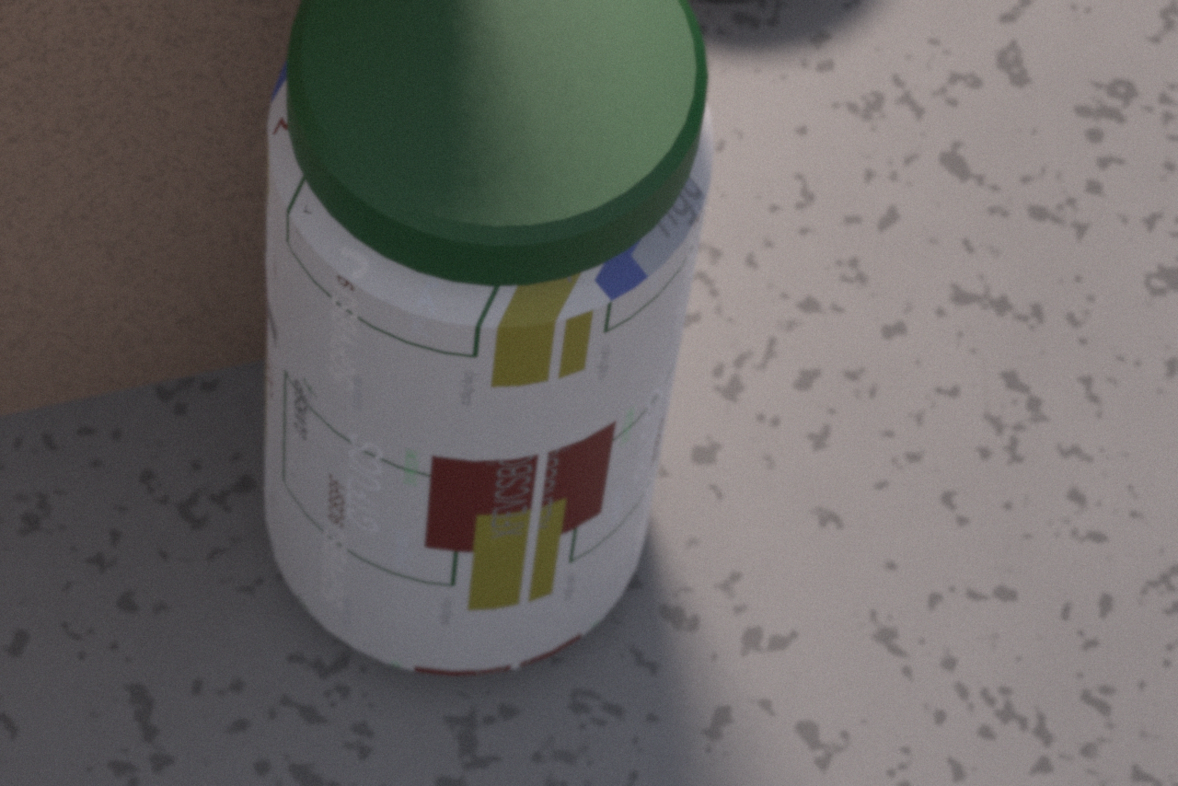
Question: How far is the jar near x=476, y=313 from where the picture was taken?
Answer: Approx. 57.3 centimeters.

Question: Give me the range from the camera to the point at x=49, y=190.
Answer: Approx. 64.1 centimeters.

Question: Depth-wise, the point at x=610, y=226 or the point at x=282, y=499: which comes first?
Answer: The point at x=610, y=226.

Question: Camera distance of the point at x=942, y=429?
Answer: Approx. 71.1 centimeters.

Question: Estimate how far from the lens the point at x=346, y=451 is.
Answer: Approx. 61.9 centimeters.

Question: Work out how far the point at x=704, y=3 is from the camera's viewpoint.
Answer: Approx. 75.3 centimeters.

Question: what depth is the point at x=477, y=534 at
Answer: Approx. 62.9 centimeters.

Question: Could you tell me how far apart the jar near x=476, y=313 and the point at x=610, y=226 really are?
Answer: Approx. 2.4 centimeters.

